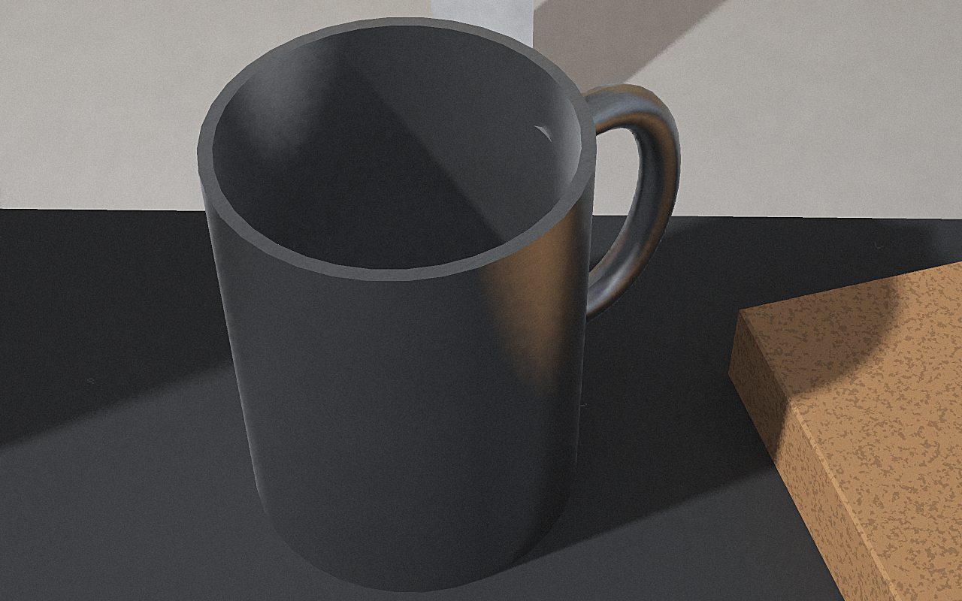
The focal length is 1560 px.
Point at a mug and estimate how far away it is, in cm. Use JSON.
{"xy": [431, 363], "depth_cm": 30.0}
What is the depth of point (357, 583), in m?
0.359
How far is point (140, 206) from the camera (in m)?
1.752
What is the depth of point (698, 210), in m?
1.743
